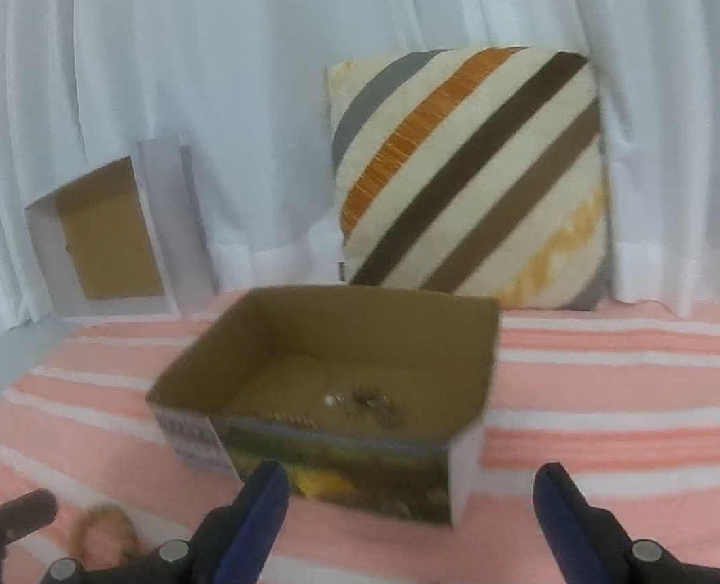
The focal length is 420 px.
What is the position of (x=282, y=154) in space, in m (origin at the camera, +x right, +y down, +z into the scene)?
(-0.121, -0.211, 0.604)

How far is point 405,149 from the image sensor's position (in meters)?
0.530

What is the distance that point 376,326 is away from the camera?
0.439m

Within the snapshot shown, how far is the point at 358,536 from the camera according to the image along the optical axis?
264 mm

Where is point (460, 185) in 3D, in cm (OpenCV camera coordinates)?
(12.6, -13.9, 51.3)

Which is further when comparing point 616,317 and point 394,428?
point 616,317

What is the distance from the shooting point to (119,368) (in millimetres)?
561

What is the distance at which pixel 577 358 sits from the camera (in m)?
0.424

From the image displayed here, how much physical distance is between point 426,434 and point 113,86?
84.0 centimetres

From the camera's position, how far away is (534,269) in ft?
1.674

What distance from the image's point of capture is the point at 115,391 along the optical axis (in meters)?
0.501

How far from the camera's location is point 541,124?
481 mm

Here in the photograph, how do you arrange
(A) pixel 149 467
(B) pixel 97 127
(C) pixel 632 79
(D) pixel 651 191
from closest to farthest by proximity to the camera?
(A) pixel 149 467 → (C) pixel 632 79 → (D) pixel 651 191 → (B) pixel 97 127

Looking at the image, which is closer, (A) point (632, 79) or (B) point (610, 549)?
(B) point (610, 549)

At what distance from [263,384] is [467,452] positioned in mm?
283

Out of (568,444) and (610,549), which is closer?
(610,549)

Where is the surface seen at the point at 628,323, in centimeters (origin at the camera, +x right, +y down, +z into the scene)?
(35.6, 3.3, 47.2)

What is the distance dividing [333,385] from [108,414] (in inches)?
12.00

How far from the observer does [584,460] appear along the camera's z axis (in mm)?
289

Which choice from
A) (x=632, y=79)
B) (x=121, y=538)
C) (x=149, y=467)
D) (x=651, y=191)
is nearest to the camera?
(x=121, y=538)

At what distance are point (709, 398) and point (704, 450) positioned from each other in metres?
0.088

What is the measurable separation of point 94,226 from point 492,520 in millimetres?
932

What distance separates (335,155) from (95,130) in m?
0.548
